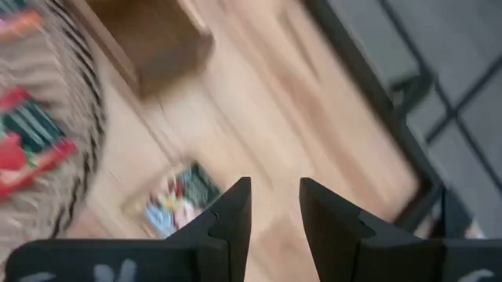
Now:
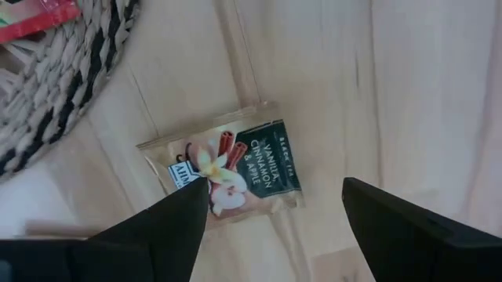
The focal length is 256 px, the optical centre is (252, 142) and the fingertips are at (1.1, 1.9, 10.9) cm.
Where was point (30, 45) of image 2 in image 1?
[49, 174]
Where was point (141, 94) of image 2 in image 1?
[114, 176]
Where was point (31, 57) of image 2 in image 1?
[52, 181]
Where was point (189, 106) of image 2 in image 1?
[142, 173]
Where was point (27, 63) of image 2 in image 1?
[49, 185]
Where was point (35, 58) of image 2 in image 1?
[53, 181]
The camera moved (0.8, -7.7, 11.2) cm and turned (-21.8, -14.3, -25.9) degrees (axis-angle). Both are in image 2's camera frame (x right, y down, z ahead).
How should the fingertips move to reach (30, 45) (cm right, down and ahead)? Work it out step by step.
Match in image 1: (49, 174)
Lens distortion: small
Without the rotation = (49, 174) rotated by (21.8, 14.3, 25.9) degrees = (151, 6)
Disparity in x = 151 - 30 = 121 px
Pixels from centre = 151 - 252 = -101 px
Depth = (focal length × move right - pixels from centre × move ahead) / disparity = (256 × 0.8 - (-101) × 11.2) / 121 = (204.8 - (-1131.2)) / 121 = 1336 / 121 = 11.0 cm
Right of the camera ≈ -9.7 cm
Down from the camera ≈ -4.3 cm
From the fingertips = (right, down, depth) - fingertips = (-9.7, -4.3, 11.0) - (1.1, 1.9, 10.9) = (-10.8, -6.2, 0.1) cm
Between the fingers? no
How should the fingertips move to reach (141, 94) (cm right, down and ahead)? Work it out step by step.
Match in image 1: (114, 176)
Lens distortion: small
Without the rotation = (114, 176) rotated by (21.8, 14.3, 25.9) degrees = (202, 33)
Disparity in x = 202 - 141 = 61 px
Pixels from centre = 202 - 252 = -50 px
Depth = (focal length × move right - pixels from centre × move ahead) / disparity = (256 × 0.8 - (-50) × 11.2) / 61 = (204.8 - (-560)) / 61 = 764.8 / 61 = 12.5 cm
Right of the camera = (x - centre x) × depth / focal length = (141 - 252) × 12.5 / 256 = -5.4 cm
Down from the camera = (y - centre y) × depth / focal length = (94 - 142) × 12.5 / 256 = -2.3 cm
From the fingertips = (right, down, depth) - fingertips = (-5.4, -2.3, 12.5) - (1.1, 1.9, 10.9) = (-6.5, -4.2, 1.6) cm
Between the fingers? no
